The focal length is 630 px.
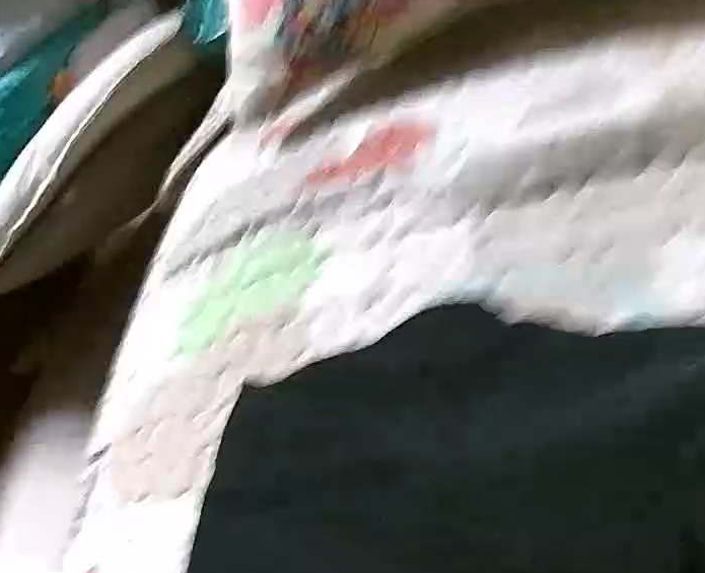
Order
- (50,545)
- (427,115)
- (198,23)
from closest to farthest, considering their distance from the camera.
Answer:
(427,115), (198,23), (50,545)

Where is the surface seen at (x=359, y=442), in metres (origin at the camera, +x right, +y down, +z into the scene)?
(0.003, 0.060, 0.235)

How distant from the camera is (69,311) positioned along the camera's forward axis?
4.268 feet

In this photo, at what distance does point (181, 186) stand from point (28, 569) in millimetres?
724

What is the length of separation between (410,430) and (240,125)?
30.5cm

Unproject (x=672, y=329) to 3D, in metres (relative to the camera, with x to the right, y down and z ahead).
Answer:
(0.111, 0.010, 0.199)

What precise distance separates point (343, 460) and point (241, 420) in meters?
0.064

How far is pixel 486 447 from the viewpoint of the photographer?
20.5 cm

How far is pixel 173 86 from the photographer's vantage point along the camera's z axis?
0.594m

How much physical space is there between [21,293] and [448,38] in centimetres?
114.2

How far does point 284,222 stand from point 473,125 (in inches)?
5.09

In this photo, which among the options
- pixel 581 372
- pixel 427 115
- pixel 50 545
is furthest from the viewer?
pixel 50 545

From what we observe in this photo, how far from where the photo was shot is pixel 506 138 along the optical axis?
0.314 m

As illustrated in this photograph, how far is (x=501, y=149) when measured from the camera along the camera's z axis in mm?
314

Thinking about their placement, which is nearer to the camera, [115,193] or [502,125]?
[502,125]

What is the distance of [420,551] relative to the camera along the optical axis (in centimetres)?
19.2

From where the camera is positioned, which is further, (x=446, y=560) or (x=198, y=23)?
(x=198, y=23)

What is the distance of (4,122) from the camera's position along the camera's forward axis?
633 millimetres

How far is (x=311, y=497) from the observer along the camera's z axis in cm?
22.9

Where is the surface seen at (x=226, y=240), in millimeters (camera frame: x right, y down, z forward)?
(-84, -33, 416)

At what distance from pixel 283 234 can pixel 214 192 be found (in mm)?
129

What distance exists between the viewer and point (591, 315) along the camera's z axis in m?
0.243

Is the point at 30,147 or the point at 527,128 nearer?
the point at 527,128
